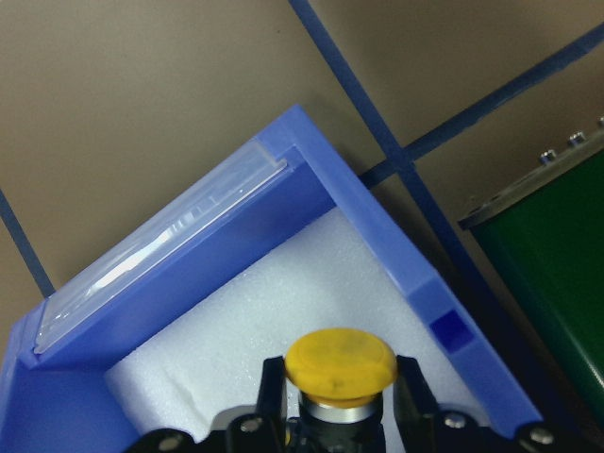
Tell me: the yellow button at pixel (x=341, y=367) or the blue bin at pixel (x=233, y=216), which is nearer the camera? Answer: Out of the yellow button at pixel (x=341, y=367) and the blue bin at pixel (x=233, y=216), closest to the camera is the yellow button.
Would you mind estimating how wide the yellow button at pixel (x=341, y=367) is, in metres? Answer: From the image, the width of the yellow button at pixel (x=341, y=367) is estimated at 0.037 metres.
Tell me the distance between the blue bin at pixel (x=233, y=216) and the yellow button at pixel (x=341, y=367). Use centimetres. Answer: The Euclidean distance from the blue bin at pixel (x=233, y=216) to the yellow button at pixel (x=341, y=367) measures 9.0 centimetres.
